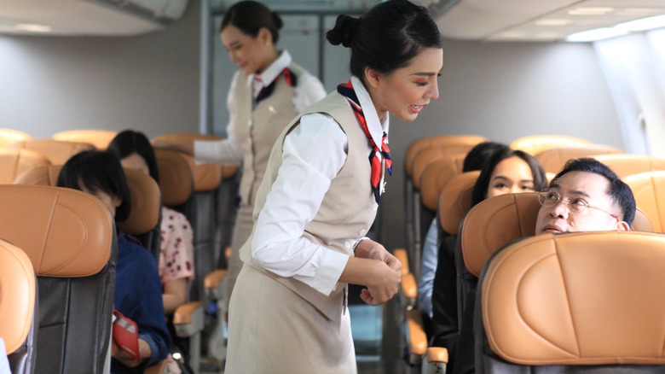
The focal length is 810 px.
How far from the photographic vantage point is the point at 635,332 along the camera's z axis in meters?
1.73

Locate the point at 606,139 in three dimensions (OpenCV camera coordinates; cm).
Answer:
(243, -42, 720)

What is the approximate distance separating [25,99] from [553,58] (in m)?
5.01

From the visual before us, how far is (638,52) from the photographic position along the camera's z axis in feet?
18.2

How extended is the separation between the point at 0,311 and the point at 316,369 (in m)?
0.76

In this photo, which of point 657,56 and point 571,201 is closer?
point 571,201

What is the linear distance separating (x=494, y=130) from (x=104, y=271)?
19.0ft

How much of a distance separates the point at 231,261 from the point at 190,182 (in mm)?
527

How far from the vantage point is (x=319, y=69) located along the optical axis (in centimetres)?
823

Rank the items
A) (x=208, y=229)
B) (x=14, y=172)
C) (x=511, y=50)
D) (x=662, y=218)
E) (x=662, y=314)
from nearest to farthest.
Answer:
1. (x=662, y=314)
2. (x=662, y=218)
3. (x=14, y=172)
4. (x=208, y=229)
5. (x=511, y=50)

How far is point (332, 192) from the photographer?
1942 millimetres

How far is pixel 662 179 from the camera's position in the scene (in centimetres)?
278

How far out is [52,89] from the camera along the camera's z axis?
7.83m

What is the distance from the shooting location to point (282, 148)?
1933mm

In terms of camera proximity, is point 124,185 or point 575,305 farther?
point 124,185

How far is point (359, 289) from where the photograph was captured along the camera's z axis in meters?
6.63

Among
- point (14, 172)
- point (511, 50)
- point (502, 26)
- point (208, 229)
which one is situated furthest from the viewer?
point (511, 50)

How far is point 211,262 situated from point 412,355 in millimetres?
1920

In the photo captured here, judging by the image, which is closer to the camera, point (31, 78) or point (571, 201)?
point (571, 201)

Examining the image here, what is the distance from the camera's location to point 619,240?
1771 millimetres

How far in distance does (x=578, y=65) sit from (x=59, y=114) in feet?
16.1

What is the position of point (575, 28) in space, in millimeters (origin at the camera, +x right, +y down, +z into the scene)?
(1670, -1085, 5578)

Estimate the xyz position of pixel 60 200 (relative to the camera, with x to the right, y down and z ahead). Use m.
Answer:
(-0.76, 0.04, 2.26)
